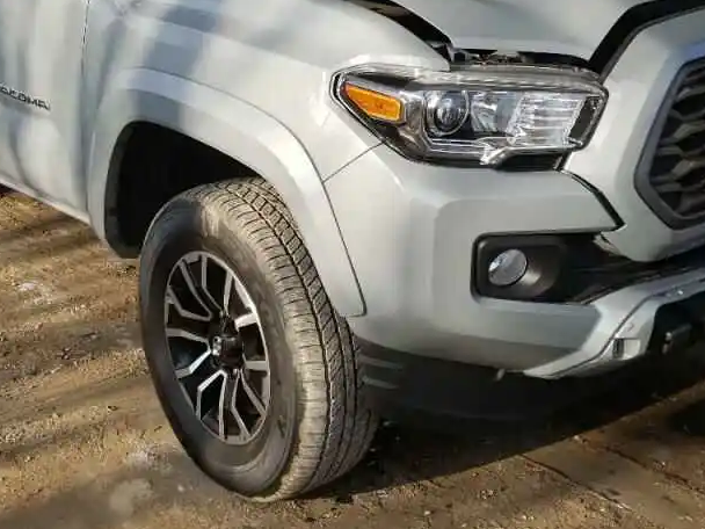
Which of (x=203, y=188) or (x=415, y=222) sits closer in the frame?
(x=415, y=222)

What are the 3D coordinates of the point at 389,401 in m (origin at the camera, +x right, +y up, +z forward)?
(0.08, -0.31, 2.58)

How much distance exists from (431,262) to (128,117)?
1.08m

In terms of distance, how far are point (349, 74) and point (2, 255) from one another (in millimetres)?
2784

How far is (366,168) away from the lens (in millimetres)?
2361

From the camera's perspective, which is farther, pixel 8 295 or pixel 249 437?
pixel 8 295

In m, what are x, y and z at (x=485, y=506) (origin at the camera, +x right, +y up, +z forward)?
(0.35, -0.63, 3.03)

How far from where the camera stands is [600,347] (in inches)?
94.8

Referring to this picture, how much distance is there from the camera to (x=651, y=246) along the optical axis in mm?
2448

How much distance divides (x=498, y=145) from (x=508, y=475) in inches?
46.2

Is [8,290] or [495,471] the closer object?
[495,471]

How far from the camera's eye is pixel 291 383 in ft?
8.69

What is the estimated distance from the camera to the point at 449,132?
2.36 meters

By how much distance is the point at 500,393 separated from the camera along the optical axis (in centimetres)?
254

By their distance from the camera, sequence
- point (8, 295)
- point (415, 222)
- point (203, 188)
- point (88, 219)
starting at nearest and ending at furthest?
point (415, 222) < point (203, 188) < point (88, 219) < point (8, 295)

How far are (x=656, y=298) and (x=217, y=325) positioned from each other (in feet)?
3.66

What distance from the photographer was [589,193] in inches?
93.4

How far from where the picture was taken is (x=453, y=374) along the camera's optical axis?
2.50m

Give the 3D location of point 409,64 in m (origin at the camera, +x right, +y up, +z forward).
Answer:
(0.12, 0.42, 2.35)

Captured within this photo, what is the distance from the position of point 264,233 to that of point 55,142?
1.11 m

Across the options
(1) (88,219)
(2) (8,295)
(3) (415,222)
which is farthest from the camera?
(2) (8,295)

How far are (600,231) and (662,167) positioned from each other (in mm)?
199

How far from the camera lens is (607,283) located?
246 cm
